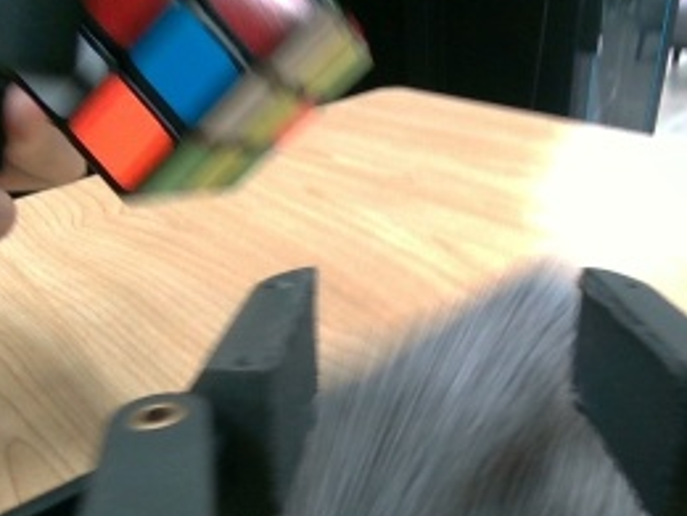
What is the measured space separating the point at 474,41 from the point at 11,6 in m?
1.400

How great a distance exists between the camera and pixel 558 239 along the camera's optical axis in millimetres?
322

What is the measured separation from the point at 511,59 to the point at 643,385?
1.405 meters

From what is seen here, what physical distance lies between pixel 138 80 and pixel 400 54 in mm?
1439

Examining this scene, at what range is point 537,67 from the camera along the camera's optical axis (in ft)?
4.353

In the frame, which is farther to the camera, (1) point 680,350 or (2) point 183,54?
(2) point 183,54

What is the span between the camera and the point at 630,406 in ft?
0.256

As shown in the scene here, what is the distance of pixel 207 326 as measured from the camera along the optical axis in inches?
11.17

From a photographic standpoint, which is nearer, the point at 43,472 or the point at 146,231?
the point at 43,472

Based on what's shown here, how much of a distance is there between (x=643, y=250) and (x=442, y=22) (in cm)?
121.2

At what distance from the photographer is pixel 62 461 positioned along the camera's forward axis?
0.218 m

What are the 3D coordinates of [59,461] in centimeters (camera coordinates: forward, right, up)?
(21.8, -10.3, -7.5)

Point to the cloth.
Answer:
[476, 477]

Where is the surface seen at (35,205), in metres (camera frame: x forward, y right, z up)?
(0.440, -0.222, 0.038)

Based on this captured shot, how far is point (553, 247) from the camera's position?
31.5cm

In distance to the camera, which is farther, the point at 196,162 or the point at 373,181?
the point at 373,181

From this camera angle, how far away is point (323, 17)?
115 millimetres

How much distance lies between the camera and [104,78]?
11.1 cm

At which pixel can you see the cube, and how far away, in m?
(199, 54), 0.109 m
